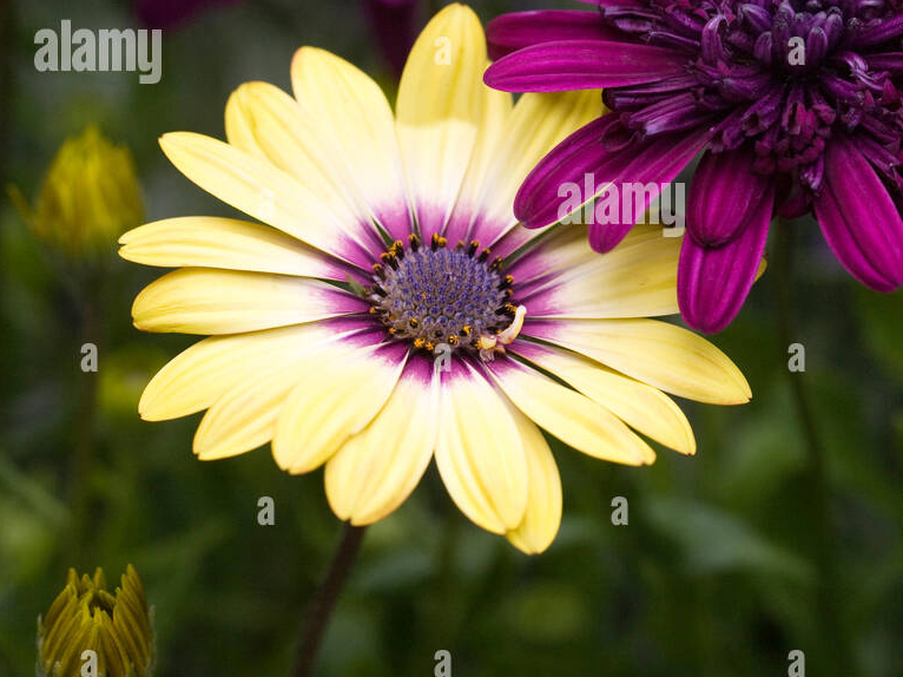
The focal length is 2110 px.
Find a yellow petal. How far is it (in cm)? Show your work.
Location: (234, 303)
Edges: (132, 303), (362, 303)
Size in pixels = 362 - 132 = 230 px
Real size: about 2.2 cm
Distance = focal length * real size / size in pixels = 2110 * 2.2 / 230 = 20.2 cm
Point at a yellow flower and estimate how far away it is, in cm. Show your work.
Location: (412, 295)
Edges: (163, 149), (743, 401)
Size in pixels = sqrt((743 - 163)^2 + (401 - 149)^2) = 632 px
Real size: about 6.1 cm
Distance = focal length * real size / size in pixels = 2110 * 6.1 / 632 = 20.4 cm
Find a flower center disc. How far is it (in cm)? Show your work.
Location: (441, 294)
Edges: (371, 283), (514, 308)
Size in pixels = sqrt((514 - 371)^2 + (308 - 283)^2) = 145 px
Real size: about 1.4 cm
Distance = focal length * real size / size in pixels = 2110 * 1.4 / 145 = 20.4 cm
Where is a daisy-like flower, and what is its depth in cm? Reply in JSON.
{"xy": [809, 43], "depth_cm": 20.3}
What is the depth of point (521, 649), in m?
0.274
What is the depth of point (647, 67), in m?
0.205
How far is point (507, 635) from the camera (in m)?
0.275
